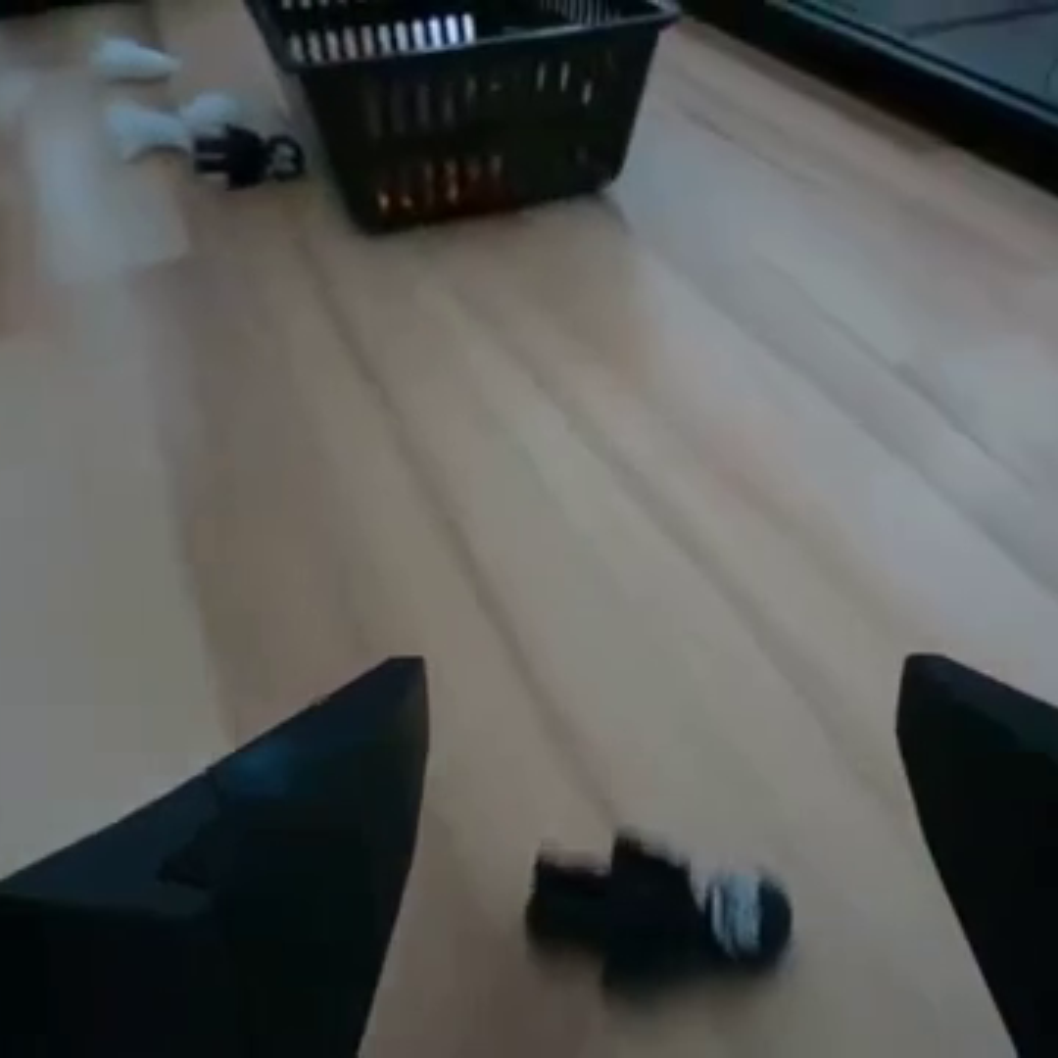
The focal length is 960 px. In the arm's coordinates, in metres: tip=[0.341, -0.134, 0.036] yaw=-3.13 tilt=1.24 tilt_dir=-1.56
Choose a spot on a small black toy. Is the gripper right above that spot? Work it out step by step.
Small black toy: pixel (677, 927)
Going straight down, the gripper lands at: (640, 884)
Error right in the image ≈ 0.005 m
Error up in the image ≈ -0.006 m
Image right, in the arm's axes = (cos(yaw), sin(yaw)) = (cos(-3.13), sin(-3.13)) = (-1.000, -0.012)
Image up, in the arm's axes = (-sin(yaw), cos(yaw)) = (0.012, -1.000)
Move = error right × image right + error up × image up = 0.005 × (-1.000, -0.012) + (-0.006) × (0.012, -1.000) = (-0.005, 0.006) m
Target = tip + move = (0.341, -0.134) + (-0.005, 0.006) = (0.336, -0.128) m
Length of the move = √((-0.005)² + 0.006²) = 0.008 m
Lined up (within 0.02 m)? 0.008 < 0.02, so yes
